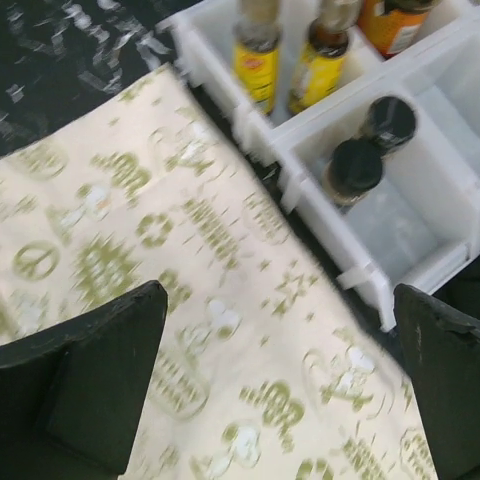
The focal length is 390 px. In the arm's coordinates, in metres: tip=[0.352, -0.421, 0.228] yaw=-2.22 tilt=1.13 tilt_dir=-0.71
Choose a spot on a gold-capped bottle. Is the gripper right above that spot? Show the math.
Gold-capped bottle: at (258, 30)
Spot straight below the gripper: (252, 321)
Offset right in the image ≈ -0.009 m
Offset up in the image ≈ 0.199 m
Image right, in the arm's axes = (cos(yaw), sin(yaw)) = (cos(-2.22), sin(-2.22)) = (-0.605, -0.797)
Image up, in the arm's axes = (-sin(yaw), cos(yaw)) = (0.797, -0.605)
Move = offset right × image right + offset up × image up = -0.009 × (-0.605, -0.797) + 0.199 × (0.797, -0.605) = (0.164, -0.113) m
New position = tip + move = (0.352, -0.421) + (0.164, -0.113) = (0.516, -0.534) m
Distance to move = √(0.164² + (-0.113)²) = 0.199 m
Lined up (within 0.02 m)? 0.199 ≥ 0.02, so no
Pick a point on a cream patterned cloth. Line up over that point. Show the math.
Cream patterned cloth: at (271, 387)
Spot straight below the gripper: (252, 321)
Offset right in the image ≈ 0.016 m
Offset up in the image ≈ -0.049 m
Image right, in the arm's axes = (cos(yaw), sin(yaw)) = (cos(-2.22), sin(-2.22)) = (-0.605, -0.797)
Image up, in the arm's axes = (-sin(yaw), cos(yaw)) = (0.797, -0.605)
Move = offset right × image right + offset up × image up = 0.016 × (-0.605, -0.797) + (-0.049) × (0.797, -0.605) = (-0.049, 0.017) m
New position = tip + move = (0.352, -0.421) + (-0.049, 0.017) = (0.303, -0.404) m
Distance to move = √((-0.049)² + 0.017²) = 0.052 m
Lined up before moving (within 0.02 m)? 0.052 ≥ 0.02, so no
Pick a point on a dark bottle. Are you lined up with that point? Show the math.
Dark bottle: at (353, 172)
Spot straight below the gripper: (252, 321)
Offset right in the image ≈ 0.064 m
Offset up in the image ≈ 0.103 m
Image right, in the arm's axes = (cos(yaw), sin(yaw)) = (cos(-2.22), sin(-2.22)) = (-0.605, -0.797)
Image up, in the arm's axes = (-sin(yaw), cos(yaw)) = (0.797, -0.605)
Move = offset right × image right + offset up × image up = 0.064 × (-0.605, -0.797) + 0.103 × (0.797, -0.605) = (0.043, -0.113) m
New position = tip + move = (0.352, -0.421) + (0.043, -0.113) = (0.395, -0.534) m
Distance to move = √(0.043² + (-0.113)²) = 0.121 m
Lined up (within 0.02 m)? 0.121 ≥ 0.02, so no
